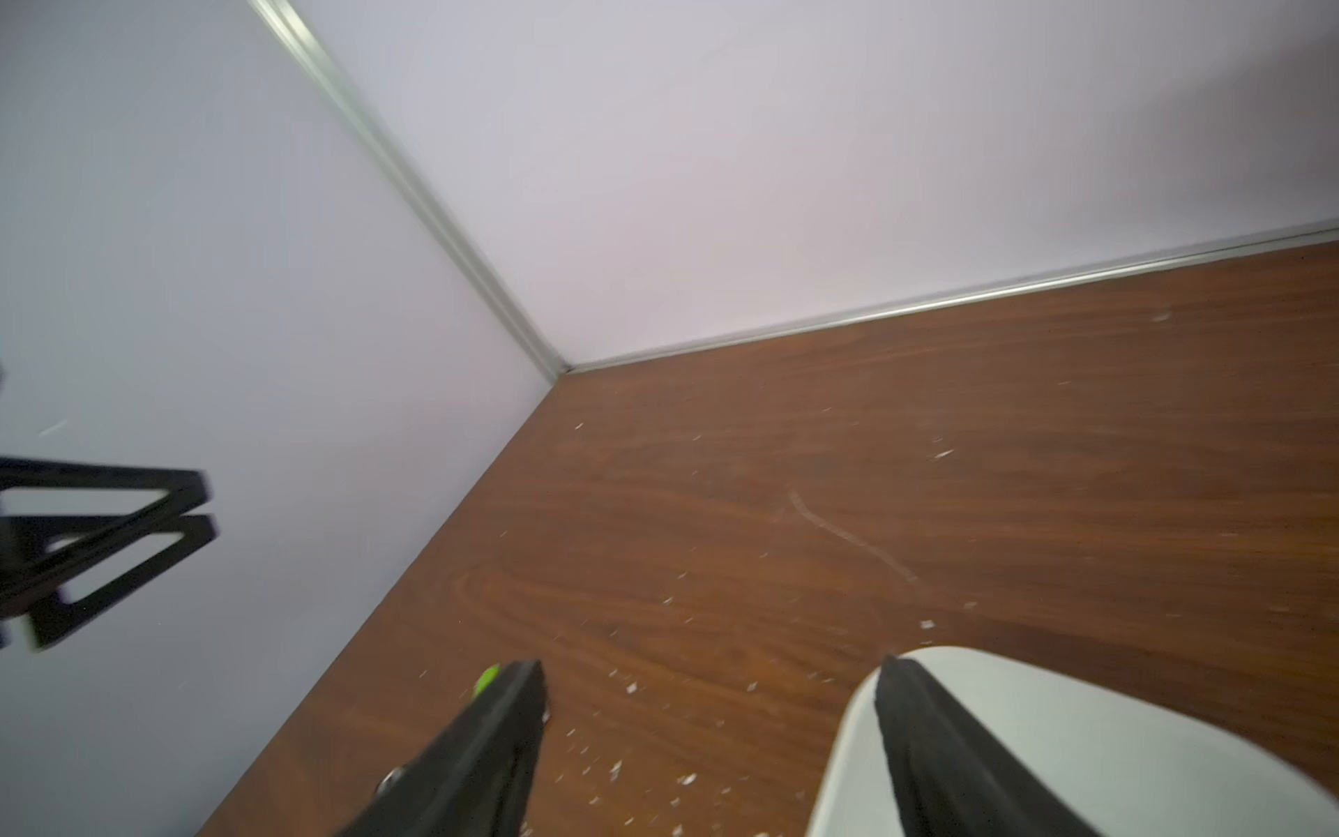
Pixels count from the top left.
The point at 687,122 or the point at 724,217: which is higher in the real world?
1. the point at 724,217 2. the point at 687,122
2

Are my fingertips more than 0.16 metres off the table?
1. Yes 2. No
1

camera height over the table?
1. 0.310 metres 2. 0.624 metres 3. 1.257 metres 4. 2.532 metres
1

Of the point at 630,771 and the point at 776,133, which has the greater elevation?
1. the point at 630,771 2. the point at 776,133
2

